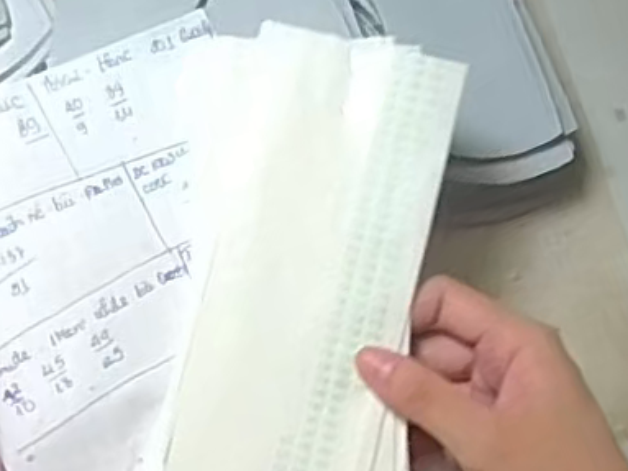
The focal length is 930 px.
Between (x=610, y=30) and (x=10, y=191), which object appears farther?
(x=610, y=30)

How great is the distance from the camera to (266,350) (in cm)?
33.2

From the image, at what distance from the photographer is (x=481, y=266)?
1.444ft

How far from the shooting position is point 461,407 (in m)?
0.310

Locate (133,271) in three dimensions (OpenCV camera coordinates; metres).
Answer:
(-0.066, 0.013, 0.340)

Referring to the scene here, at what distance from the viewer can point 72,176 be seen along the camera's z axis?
0.337m

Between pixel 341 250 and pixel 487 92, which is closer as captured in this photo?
pixel 341 250

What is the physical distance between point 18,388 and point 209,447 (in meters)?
0.068

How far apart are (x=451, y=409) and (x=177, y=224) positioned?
12.2cm

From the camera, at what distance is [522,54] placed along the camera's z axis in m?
0.425

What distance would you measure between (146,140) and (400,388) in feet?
0.433

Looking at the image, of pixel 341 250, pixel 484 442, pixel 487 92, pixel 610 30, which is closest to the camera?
pixel 484 442

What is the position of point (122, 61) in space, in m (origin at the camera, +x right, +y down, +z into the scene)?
(-0.072, -0.064, 0.354)

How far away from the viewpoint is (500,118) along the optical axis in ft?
1.371

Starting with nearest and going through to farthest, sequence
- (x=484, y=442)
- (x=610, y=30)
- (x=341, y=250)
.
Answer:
(x=484, y=442), (x=341, y=250), (x=610, y=30)

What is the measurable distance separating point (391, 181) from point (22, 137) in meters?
0.132

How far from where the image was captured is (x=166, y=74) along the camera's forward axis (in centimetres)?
35.4

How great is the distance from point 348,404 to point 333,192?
7.8 cm

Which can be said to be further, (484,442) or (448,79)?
(448,79)

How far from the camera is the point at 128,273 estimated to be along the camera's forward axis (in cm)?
33.9

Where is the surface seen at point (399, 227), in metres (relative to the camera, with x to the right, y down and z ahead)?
(0.031, -0.003, 0.340)

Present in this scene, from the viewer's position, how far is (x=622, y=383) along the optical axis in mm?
420

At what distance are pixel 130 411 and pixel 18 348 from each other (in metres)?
0.045
